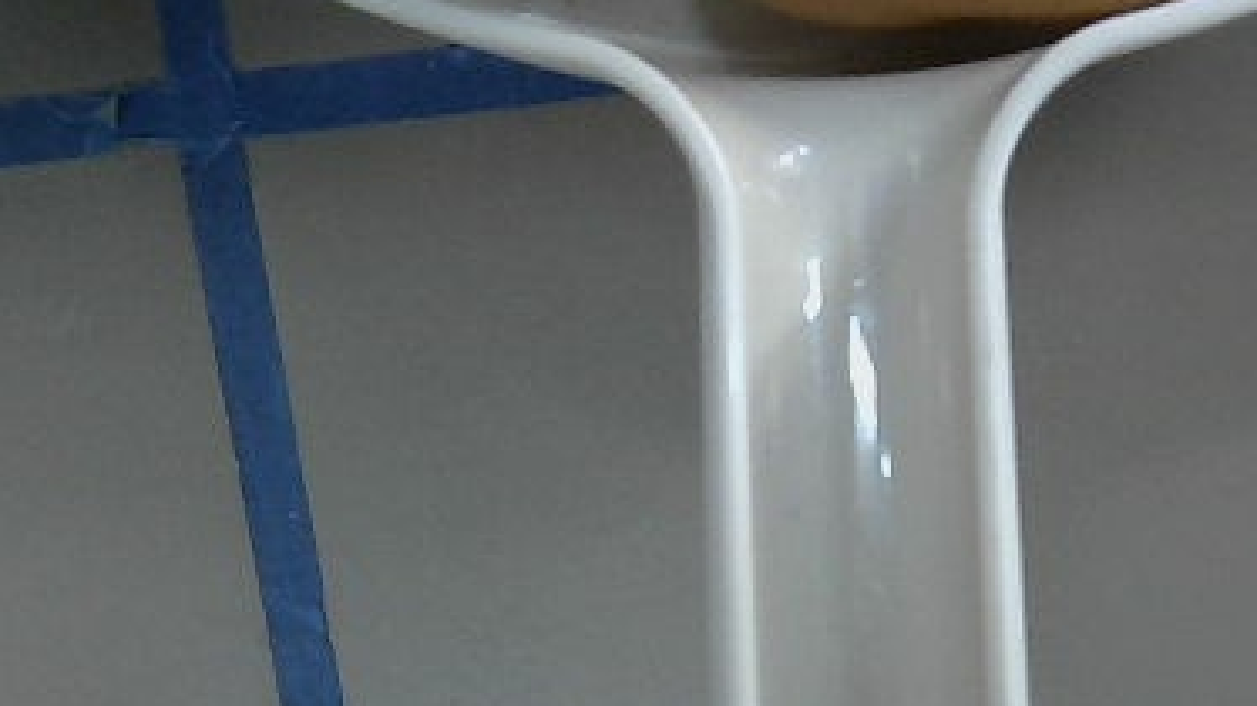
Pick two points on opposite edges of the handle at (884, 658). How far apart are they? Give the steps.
Physical size ≈ 2.8 cm
Endpoints: (717, 660), (1023, 658)
Apparent size = sqrt((1023 - 717)^2 + (660 - 658)^2) = 306 px
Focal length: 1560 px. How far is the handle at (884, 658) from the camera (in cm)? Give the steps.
Depth = focal length * physical size / apparent size = 1560 * 2.8 / 306 = 14.3 cm
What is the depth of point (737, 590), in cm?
14.3
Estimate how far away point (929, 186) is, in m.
0.15
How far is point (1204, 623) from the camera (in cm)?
24.8
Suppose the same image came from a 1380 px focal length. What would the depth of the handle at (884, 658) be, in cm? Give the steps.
Depth = focal length * physical size / apparent size = 1380 * 2.8 / 306 = 12.6 cm
